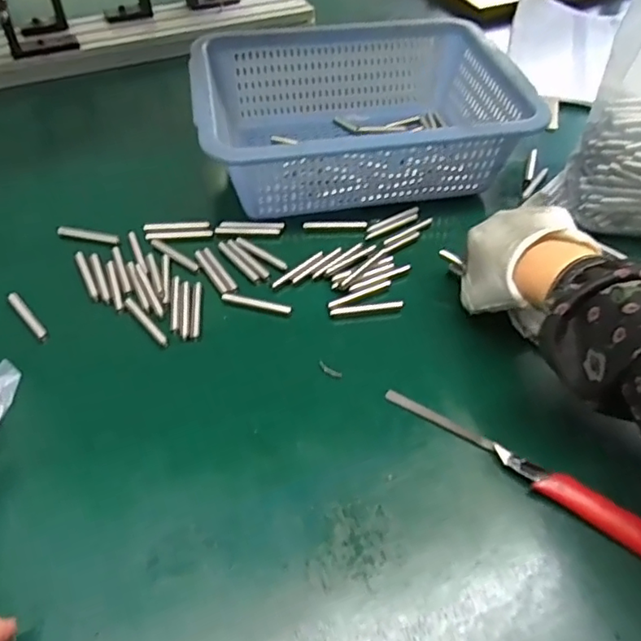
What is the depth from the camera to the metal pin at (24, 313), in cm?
44.5
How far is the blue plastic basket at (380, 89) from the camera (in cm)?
56.6
